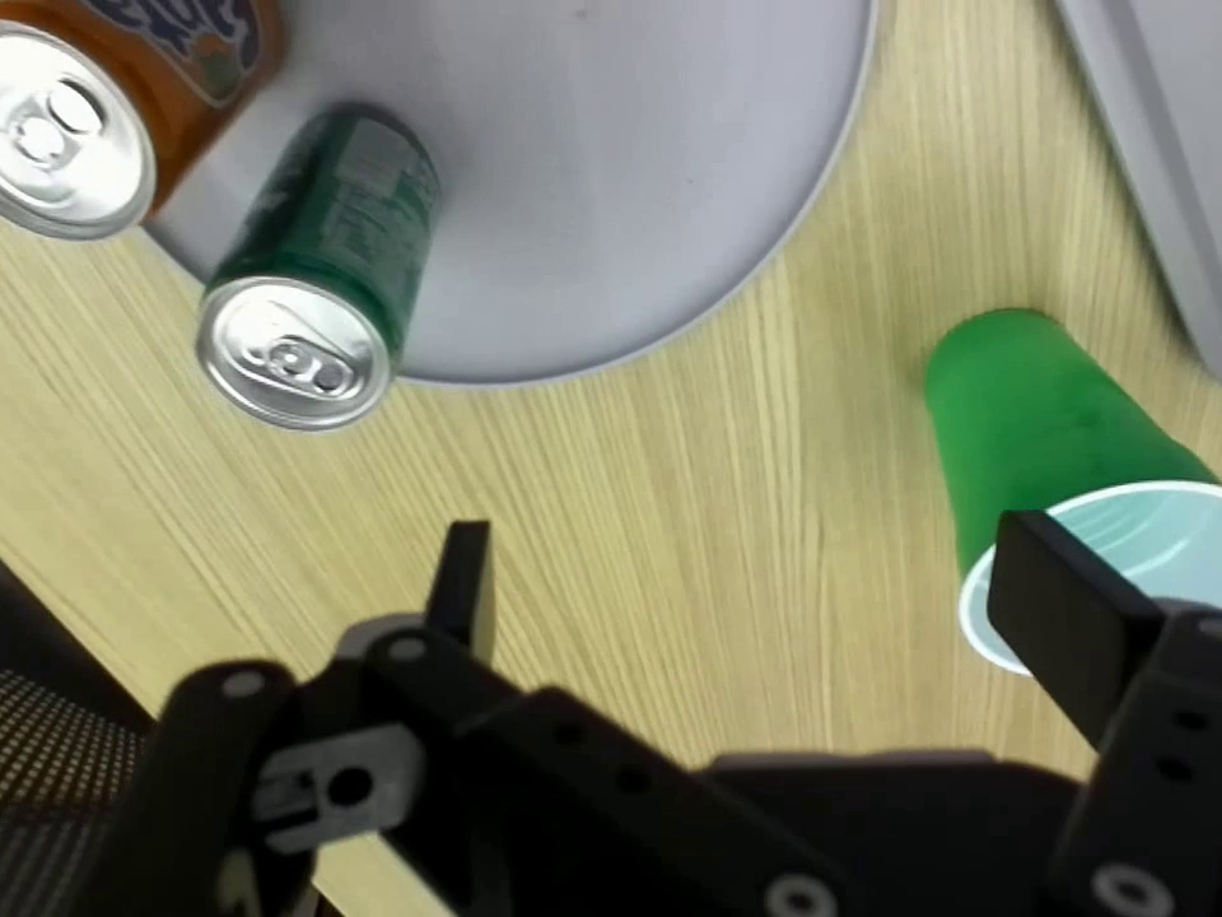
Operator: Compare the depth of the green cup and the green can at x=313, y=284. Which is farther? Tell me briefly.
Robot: The green cup is farther.
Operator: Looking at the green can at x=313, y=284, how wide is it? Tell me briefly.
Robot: 52 mm, roughly.
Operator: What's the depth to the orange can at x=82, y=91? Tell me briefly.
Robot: Estimated at 213 mm.
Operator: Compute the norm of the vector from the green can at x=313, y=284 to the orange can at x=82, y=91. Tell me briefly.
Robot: That's roughly 66 mm.
